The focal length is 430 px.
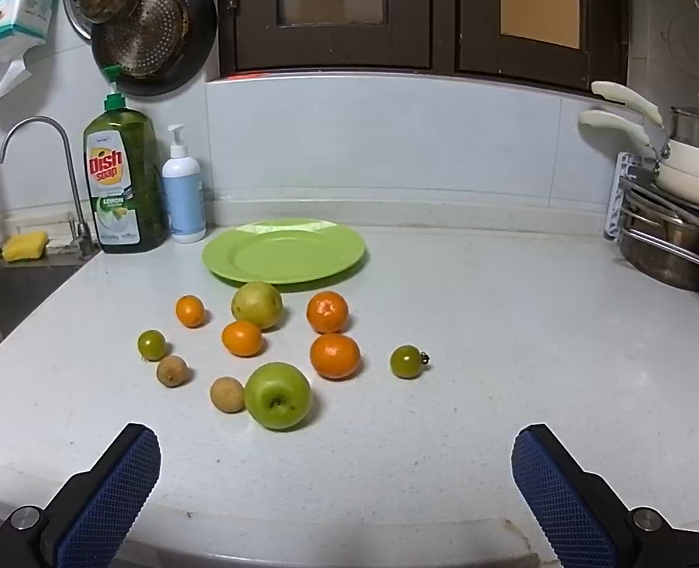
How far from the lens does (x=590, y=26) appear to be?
60.8cm

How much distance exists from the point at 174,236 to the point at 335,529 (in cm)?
54.5

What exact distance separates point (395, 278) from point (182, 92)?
46.5cm

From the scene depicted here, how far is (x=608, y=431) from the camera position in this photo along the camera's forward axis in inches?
11.80

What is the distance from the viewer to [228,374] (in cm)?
37.0

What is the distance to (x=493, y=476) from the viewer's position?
270mm

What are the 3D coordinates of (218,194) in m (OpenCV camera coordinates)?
(-0.227, -0.156, 0.711)

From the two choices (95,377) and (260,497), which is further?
(95,377)

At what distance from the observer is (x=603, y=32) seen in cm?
60.9

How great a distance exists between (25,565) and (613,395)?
426 mm

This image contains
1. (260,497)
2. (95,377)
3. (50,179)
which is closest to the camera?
(260,497)

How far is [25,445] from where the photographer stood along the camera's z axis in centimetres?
26.5

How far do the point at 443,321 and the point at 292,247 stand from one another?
26.8cm

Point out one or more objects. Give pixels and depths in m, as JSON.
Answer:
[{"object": "yellow-green pear", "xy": [256, 305], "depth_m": 0.411}, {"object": "empty green plate", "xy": [285, 252], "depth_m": 0.607}, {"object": "green apple", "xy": [278, 395], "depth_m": 0.295}]

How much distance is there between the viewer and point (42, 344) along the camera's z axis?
0.394 metres

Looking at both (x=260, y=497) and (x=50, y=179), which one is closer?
(x=260, y=497)

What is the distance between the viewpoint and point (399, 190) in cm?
70.7

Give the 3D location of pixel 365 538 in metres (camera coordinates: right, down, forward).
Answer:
(0.011, 0.155, 0.229)
